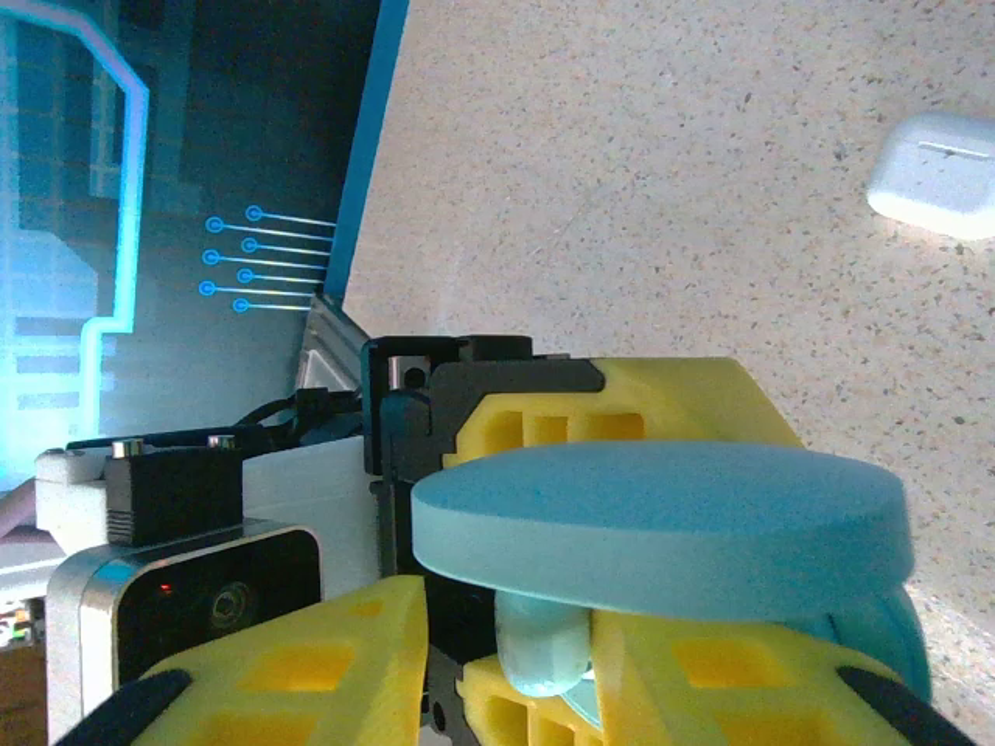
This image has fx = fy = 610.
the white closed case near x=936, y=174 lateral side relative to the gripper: right
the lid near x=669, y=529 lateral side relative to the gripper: right
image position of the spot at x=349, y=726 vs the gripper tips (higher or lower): lower
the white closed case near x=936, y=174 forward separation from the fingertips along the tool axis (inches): 7.6
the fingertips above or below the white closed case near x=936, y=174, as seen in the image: below
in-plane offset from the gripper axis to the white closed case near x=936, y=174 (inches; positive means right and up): [7.0, 1.5]
